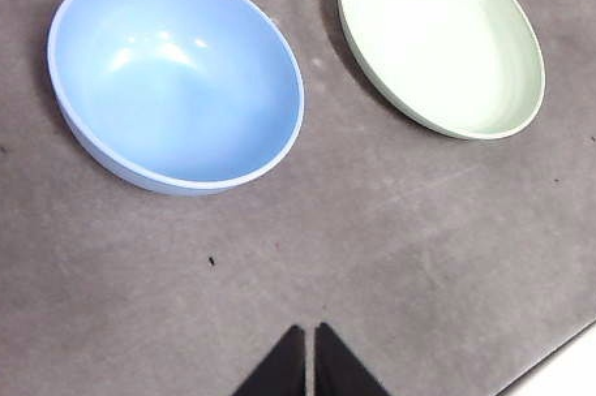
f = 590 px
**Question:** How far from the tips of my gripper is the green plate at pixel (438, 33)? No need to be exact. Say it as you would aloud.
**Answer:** forty-three centimetres

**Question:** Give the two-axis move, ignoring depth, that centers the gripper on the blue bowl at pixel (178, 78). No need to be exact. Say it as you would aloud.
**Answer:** left: eight centimetres, up: one centimetre

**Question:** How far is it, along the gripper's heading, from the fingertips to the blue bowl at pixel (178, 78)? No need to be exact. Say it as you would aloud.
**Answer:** twenty-six centimetres

